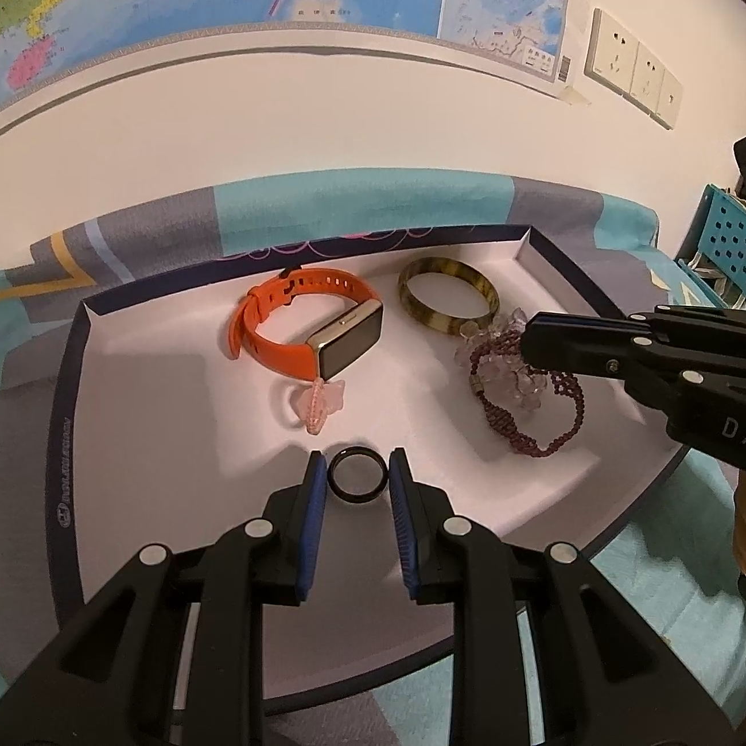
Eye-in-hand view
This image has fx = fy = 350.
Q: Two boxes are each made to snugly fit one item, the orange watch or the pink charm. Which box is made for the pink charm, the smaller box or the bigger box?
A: the smaller box
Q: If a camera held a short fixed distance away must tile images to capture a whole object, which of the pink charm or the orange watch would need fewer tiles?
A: the pink charm
